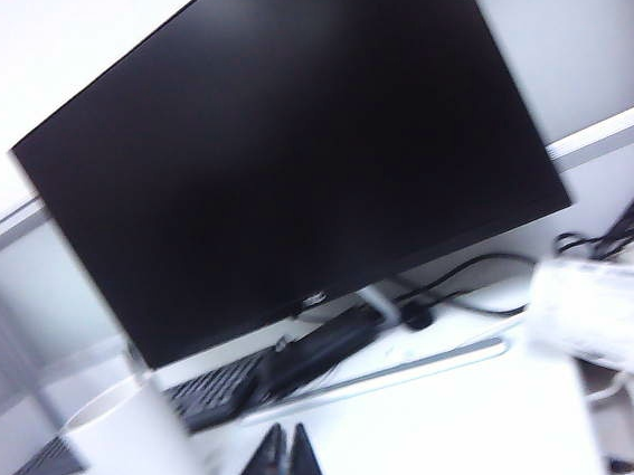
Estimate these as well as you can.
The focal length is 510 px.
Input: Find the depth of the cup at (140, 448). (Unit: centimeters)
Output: Depth: 42.6 centimeters.
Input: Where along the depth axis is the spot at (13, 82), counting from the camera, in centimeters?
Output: Roughly 83.0 centimeters from the viewpoint.
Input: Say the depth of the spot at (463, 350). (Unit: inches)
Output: Maybe 18.5 inches.
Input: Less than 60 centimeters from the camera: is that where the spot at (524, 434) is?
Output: Yes
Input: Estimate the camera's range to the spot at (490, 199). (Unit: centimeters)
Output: 44.7 centimeters or so.
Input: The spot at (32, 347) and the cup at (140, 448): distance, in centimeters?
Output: Straight line: 72.2 centimeters.
